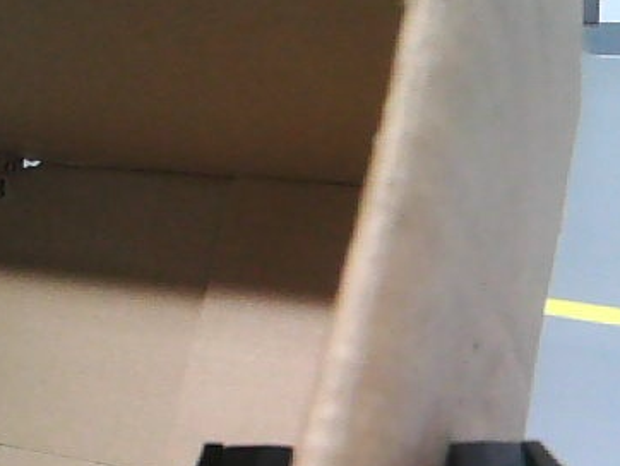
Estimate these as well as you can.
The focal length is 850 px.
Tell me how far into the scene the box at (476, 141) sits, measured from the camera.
11.0 cm
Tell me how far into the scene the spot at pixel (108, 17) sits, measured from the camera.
26.9 cm
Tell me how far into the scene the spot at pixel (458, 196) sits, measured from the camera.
10.4 cm
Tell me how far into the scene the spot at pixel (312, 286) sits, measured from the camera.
34.8 cm
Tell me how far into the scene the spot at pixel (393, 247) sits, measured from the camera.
8.6 cm
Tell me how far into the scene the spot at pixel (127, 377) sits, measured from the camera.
36.6 cm
